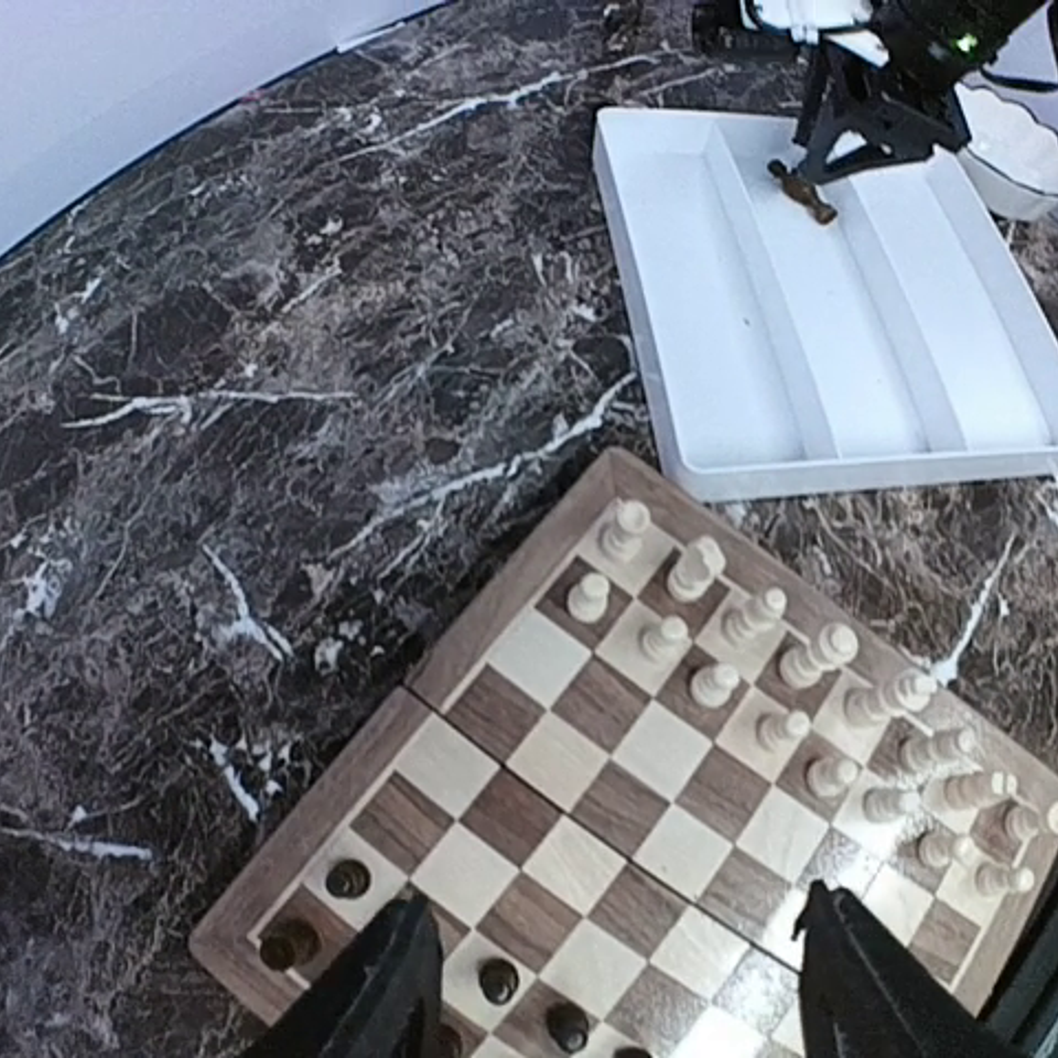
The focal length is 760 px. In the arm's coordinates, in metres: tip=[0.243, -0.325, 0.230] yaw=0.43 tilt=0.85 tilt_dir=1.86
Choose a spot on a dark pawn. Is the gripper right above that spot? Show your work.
Dark pawn: pixel (497, 975)
Spot straight below the gripper: (540, 883)
Gap right in the image ≈ -0.017 m
Gap up in the image ≈ -0.036 m
Image right, in the arm's axes = (cos(yaw), sin(yaw)) = (cos(0.43), sin(0.43)) = (0.909, 0.417)
Image up, in the arm's axes = (-sin(yaw), cos(yaw)) = (-0.417, 0.909)
Move = gap right * image right + gap up * image up = -0.017 * (0.909, 0.417) + (-0.036) * (-0.417, 0.909) = (0.000, -0.040) m
Goal = tip + move = (0.243, -0.325) + (0.000, -0.040) = (0.243, -0.365) m
Distance to move = sqrt(0.000^2 + (-0.040)^2) = 0.040 m
Lined up (within 0.02 m)? 0.040 >= 0.02, so no
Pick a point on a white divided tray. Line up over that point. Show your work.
White divided tray: pixel (873, 351)
Spot straight below the gripper: (540, 883)
Gap right in the image ≈ 0.190 m
Gap up in the image ≈ 0.277 m
Image right, in the arm's axes = (cos(yaw), sin(yaw)) = (cos(0.43), sin(0.43)) = (0.909, 0.417)
Image up, in the arm's axes = (-sin(yaw), cos(yaw)) = (-0.417, 0.909)
Move = gap right * image right + gap up * image up = 0.190 * (0.909, 0.417) + 0.277 * (-0.417, 0.909) = (0.057, 0.331) m
Goal = tip + move = (0.243, -0.325) + (0.057, 0.331) = (0.300, 0.006) m
Distance to move = sqrt(0.057^2 + 0.331^2) = 0.336 m
Lined up to begin with (within 0.02 m)? 0.336 >= 0.02, so no
